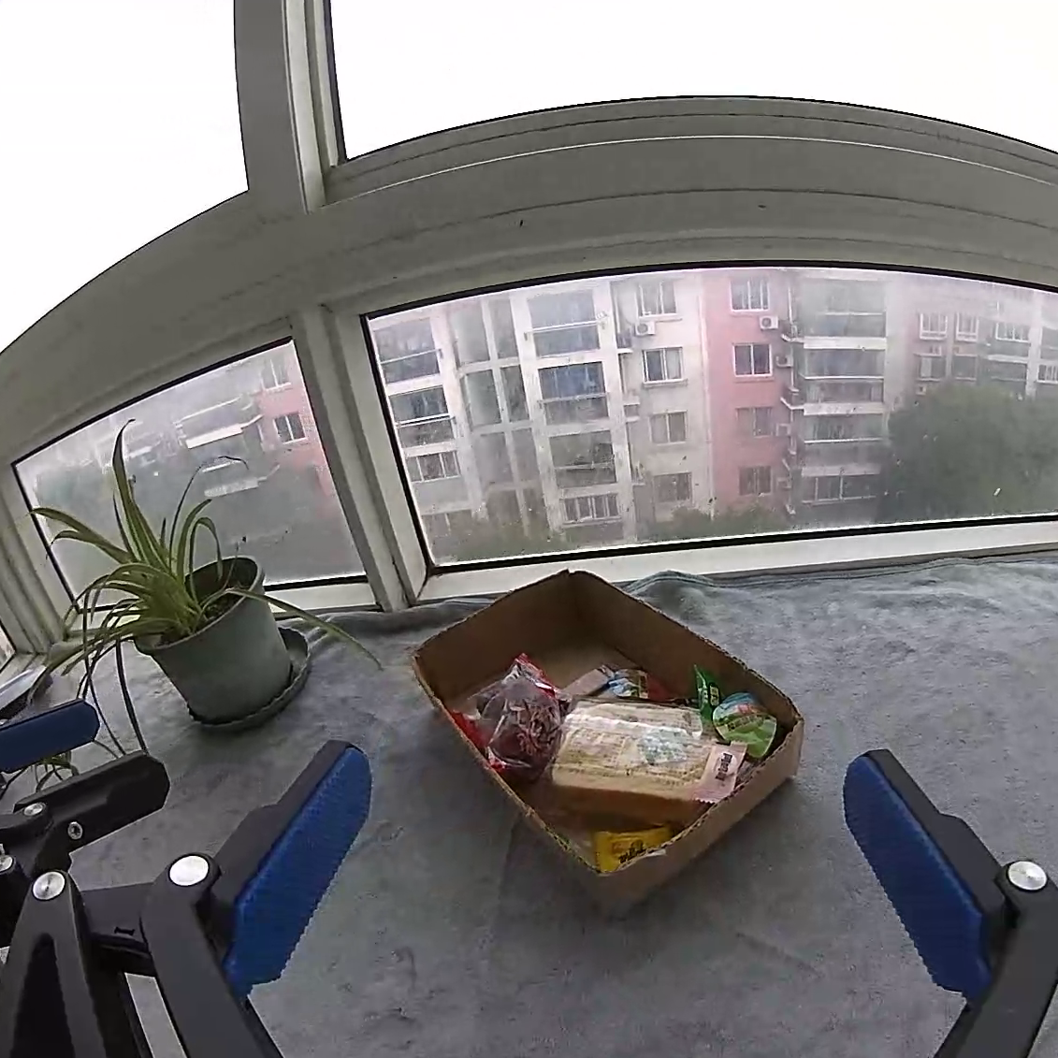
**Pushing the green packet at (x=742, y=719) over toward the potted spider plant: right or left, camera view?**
left

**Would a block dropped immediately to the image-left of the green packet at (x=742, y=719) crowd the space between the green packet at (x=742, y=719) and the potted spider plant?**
yes

